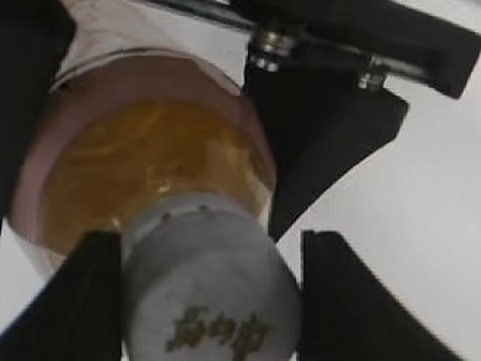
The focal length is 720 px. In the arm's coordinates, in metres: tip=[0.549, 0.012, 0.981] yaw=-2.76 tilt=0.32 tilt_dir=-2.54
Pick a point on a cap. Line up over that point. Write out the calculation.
Cap: at (211, 316)
Going straight down, the gripper lands at: (213, 290)
Error right in the image ≈ -0.004 m
Error up in the image ≈ 0.004 m
Image right, in the arm's axes = (cos(yaw), sin(yaw)) = (cos(-2.76), sin(-2.76)) = (-0.928, -0.372)
Image up, in the arm's axes = (-sin(yaw), cos(yaw)) = (0.372, -0.928)
Move = error right × image right + error up × image up = -0.004 × (-0.928, -0.372) + 0.004 × (0.372, -0.928) = (0.005, -0.002) m
Target = tip + move = (0.549, 0.012) + (0.005, -0.002) = (0.554, 0.010) m
Length of the move = √(0.005² + (-0.002)²) = 0.005 m
Lined up before moving (within 0.02 m)? 0.005 < 0.02, so yes
